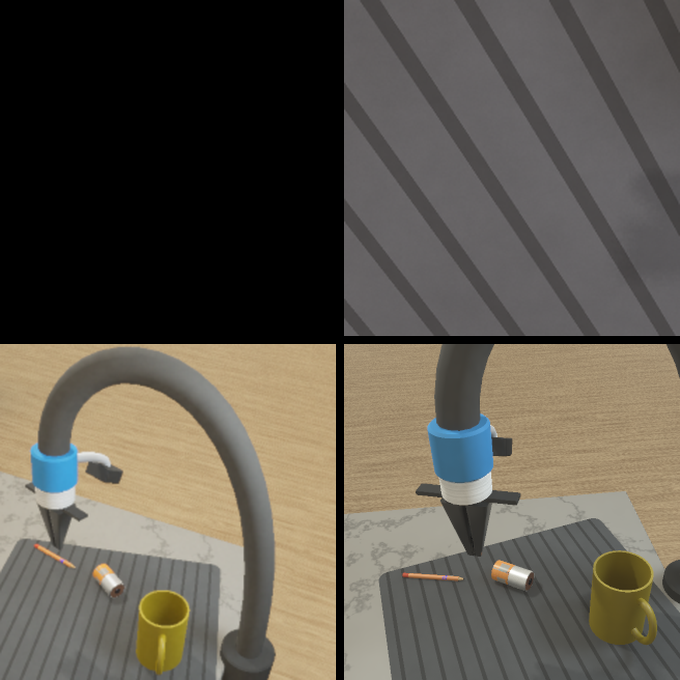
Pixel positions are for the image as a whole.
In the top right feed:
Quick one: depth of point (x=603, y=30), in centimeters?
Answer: About 25.0 cm.
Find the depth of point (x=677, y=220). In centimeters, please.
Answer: 28.9 cm, roughly.
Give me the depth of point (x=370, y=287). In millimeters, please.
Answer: About 290 mm from the camera.
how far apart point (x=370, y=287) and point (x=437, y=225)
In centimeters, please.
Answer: They're about 3.8 cm apart.
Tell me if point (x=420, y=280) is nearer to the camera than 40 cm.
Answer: Yes
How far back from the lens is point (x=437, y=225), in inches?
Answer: That's 11.0 in.
